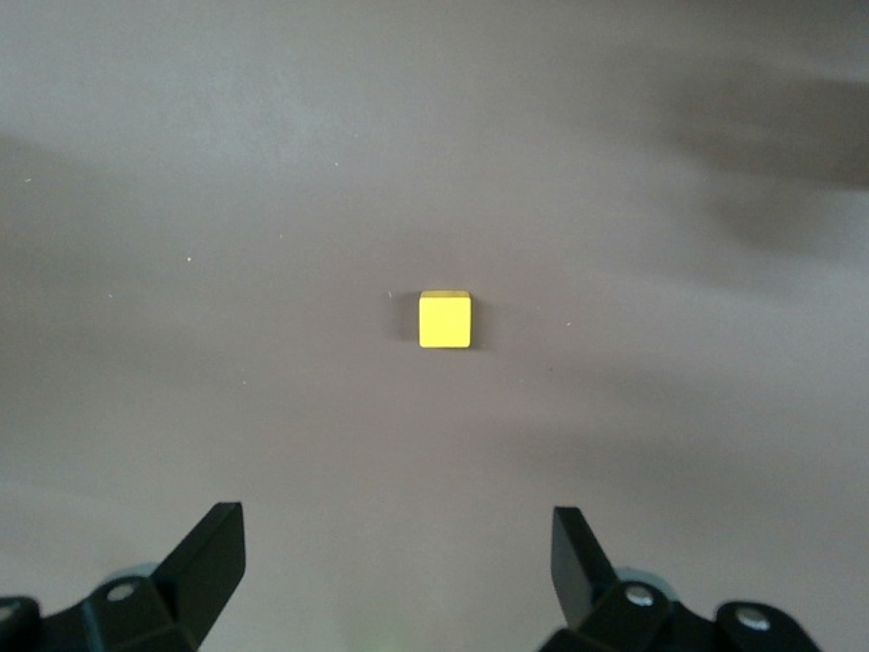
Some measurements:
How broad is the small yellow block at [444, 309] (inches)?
around 1.9 in
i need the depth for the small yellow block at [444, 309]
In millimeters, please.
around 512 mm
